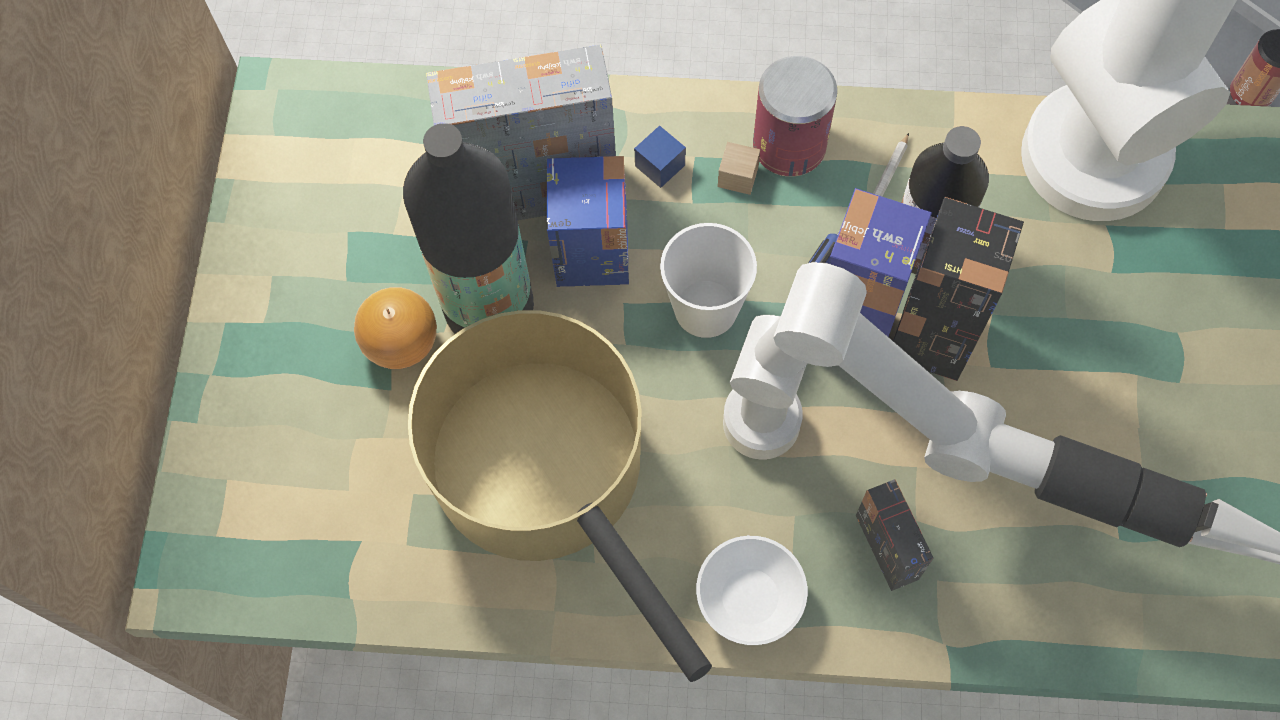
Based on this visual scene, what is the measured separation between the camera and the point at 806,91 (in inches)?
53.85

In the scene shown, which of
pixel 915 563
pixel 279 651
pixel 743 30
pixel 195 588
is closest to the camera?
pixel 915 563

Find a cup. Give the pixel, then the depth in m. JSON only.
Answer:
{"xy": [708, 277], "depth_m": 1.408}

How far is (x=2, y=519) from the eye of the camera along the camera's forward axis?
109.0cm

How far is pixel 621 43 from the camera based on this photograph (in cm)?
225.5

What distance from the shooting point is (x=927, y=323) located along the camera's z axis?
128.7 cm

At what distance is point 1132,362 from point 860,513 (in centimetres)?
30.9

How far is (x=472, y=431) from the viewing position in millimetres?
1360

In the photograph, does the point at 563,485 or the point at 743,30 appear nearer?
the point at 563,485

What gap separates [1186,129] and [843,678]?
1.911ft

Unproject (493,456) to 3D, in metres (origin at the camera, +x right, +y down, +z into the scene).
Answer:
(-0.136, 0.089, 1.351)

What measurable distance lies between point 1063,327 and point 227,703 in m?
1.003

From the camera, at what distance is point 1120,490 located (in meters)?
1.191

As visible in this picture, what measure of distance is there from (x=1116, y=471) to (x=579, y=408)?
0.481 meters

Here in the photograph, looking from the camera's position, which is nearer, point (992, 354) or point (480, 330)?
point (480, 330)

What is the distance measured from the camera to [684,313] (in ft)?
4.391

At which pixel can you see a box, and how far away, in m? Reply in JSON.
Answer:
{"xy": [893, 535], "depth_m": 1.237}

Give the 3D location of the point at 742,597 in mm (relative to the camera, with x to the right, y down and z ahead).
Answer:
(91, 211, 1298)

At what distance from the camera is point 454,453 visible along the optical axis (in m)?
1.353
